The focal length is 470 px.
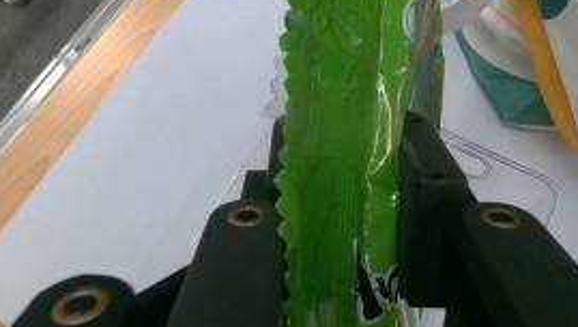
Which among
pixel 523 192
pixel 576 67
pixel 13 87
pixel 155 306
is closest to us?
pixel 155 306

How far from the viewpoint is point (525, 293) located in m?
0.059

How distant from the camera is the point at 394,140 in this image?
85mm

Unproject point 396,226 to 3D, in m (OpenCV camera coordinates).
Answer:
(0.020, 0.012, 0.086)

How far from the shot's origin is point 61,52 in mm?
1243

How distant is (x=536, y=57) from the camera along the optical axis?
0.279m

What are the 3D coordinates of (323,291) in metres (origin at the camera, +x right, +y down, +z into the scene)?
(0.006, 0.024, 0.086)

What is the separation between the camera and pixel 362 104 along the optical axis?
3.29 inches

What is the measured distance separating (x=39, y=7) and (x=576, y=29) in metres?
1.411

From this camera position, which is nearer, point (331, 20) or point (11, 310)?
point (331, 20)

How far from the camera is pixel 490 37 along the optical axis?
1.086 ft

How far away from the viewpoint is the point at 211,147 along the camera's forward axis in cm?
35.3

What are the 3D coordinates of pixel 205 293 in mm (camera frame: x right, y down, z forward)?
(-11, 17, 62)

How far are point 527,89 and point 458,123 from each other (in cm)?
5.2

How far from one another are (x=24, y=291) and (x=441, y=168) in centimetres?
33.8

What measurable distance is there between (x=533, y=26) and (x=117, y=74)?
326 mm

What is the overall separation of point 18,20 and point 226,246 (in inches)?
58.63

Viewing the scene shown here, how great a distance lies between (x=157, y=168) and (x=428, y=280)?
0.970 feet

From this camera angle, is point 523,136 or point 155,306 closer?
point 155,306

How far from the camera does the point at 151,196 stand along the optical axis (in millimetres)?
345

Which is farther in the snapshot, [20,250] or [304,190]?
[20,250]

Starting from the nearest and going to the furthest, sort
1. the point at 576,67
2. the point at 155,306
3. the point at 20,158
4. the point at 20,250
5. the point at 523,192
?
the point at 155,306
the point at 576,67
the point at 523,192
the point at 20,250
the point at 20,158

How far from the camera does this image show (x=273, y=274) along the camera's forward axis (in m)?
0.066
